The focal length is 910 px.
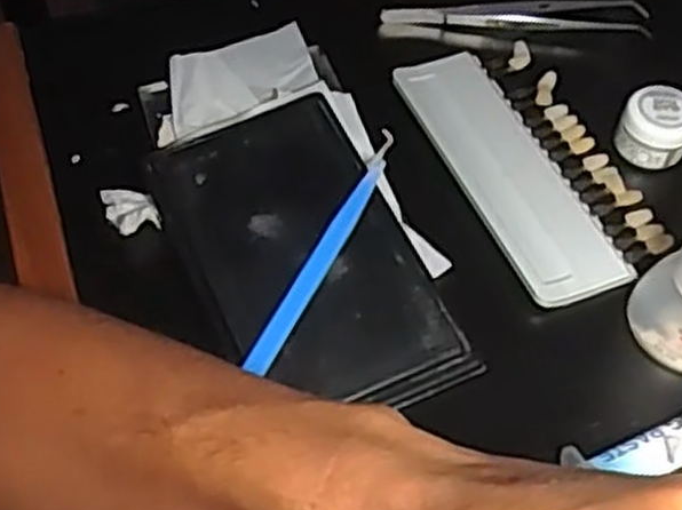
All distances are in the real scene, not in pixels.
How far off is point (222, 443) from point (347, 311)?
0.134 metres

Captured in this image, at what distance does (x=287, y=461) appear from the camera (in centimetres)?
25.1

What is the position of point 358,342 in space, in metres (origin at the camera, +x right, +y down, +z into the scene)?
(0.007, 0.036, 0.381)

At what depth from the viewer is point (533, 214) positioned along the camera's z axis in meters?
0.431

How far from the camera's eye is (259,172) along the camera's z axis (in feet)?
1.378

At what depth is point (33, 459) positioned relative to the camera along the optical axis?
0.982 ft

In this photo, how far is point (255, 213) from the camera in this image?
40.5 centimetres

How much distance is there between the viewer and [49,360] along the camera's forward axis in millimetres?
296

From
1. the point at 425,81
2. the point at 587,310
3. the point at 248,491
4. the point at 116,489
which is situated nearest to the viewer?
the point at 248,491

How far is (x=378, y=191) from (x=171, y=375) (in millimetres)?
159

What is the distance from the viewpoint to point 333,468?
24.7cm

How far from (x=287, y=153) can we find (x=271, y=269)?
64 mm

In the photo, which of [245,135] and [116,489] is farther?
[245,135]

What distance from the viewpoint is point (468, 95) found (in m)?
0.476

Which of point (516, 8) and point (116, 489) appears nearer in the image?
point (116, 489)

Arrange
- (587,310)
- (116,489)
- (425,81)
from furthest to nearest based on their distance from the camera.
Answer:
(425,81) → (587,310) → (116,489)

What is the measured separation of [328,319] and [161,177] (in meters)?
0.107

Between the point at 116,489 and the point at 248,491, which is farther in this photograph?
the point at 116,489

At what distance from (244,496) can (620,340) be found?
0.698 feet

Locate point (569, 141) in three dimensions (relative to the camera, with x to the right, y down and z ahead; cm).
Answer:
(11.3, -5.7, 46.3)

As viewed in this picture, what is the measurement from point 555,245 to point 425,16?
0.159 m

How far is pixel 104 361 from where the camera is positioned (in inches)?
11.58

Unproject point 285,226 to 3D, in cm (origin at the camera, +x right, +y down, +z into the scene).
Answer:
(-2.5, -1.2, 40.4)
